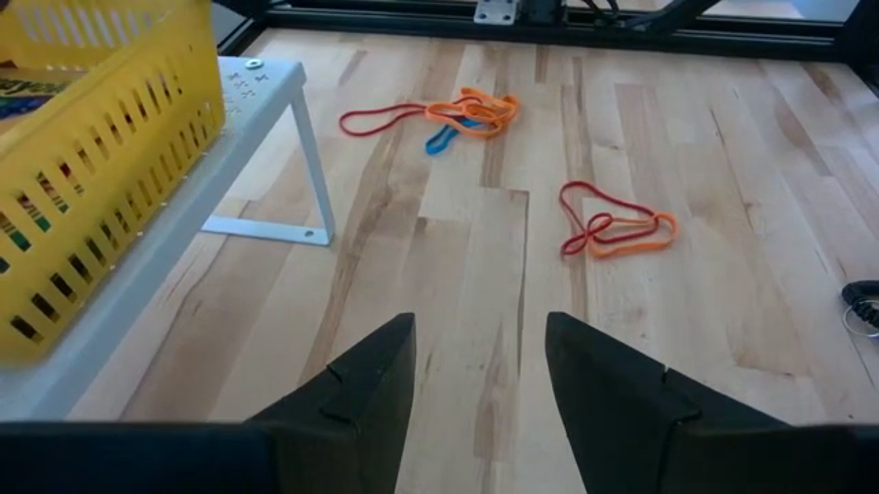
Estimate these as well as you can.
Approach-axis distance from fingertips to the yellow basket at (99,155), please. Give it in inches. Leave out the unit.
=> 1.4
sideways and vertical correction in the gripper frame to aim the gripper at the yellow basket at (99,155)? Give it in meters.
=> 0.112 left, then 0.037 up
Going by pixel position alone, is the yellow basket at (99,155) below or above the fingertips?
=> above
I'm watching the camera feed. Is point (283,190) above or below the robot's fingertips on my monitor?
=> above
